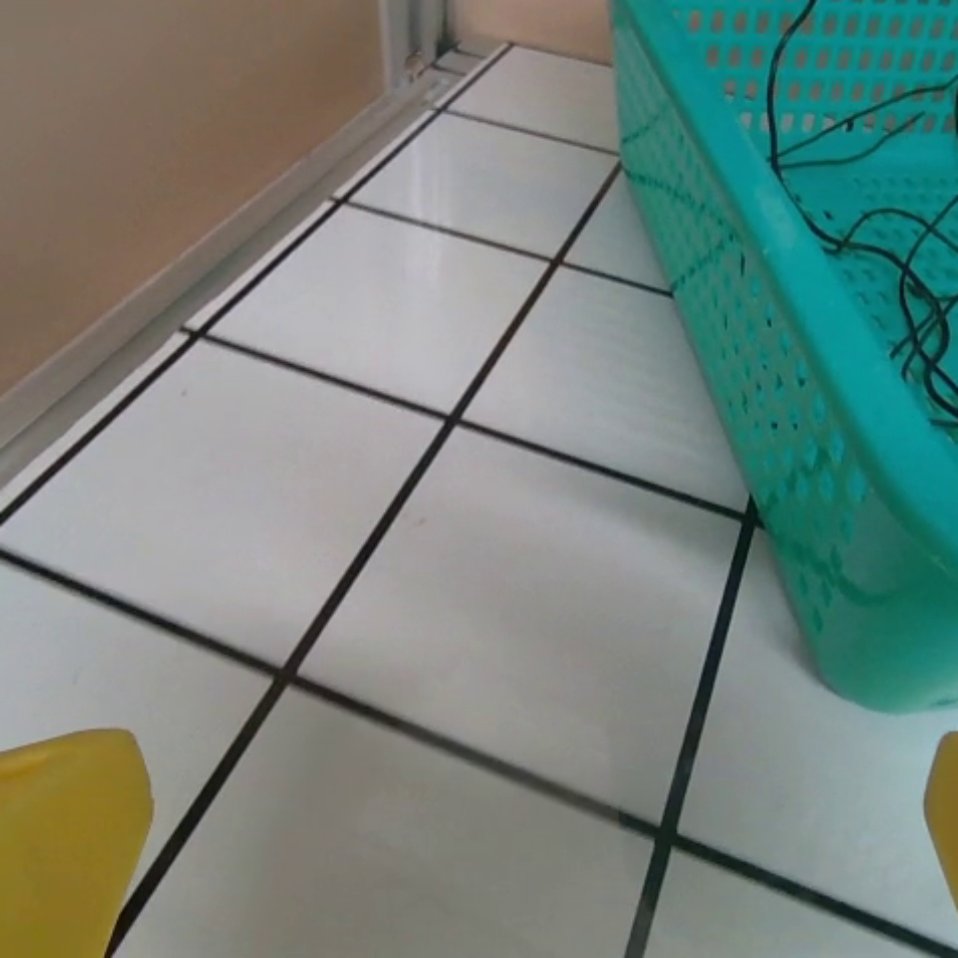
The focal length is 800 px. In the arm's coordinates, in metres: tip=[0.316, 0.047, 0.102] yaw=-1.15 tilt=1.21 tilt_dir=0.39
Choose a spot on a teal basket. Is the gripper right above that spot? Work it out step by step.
Teal basket: at (792, 436)
Where the gripper would land: (494, 953)
Error right in the picture ≈ 0.064 m
Error up in the picture ≈ 0.099 m
Picture right, in the arm's axes = (cos(yaw), sin(yaw)) = (cos(-1.15), sin(-1.15)) = (0.408, -0.913)
Picture up, in the arm's axes = (-sin(yaw), cos(yaw)) = (0.913, 0.408)
Move = error right × picture right + error up × picture up = 0.064 × (0.408, -0.913) + 0.099 × (0.913, 0.408) = (0.116, -0.018) m
Goal = tip + move = (0.316, 0.047) + (0.116, -0.018) = (0.432, 0.029) m
Distance to move = √(0.116² + (-0.018)²) = 0.117 m
Lined up (within 0.02 m)? 0.117 ≥ 0.02, so no
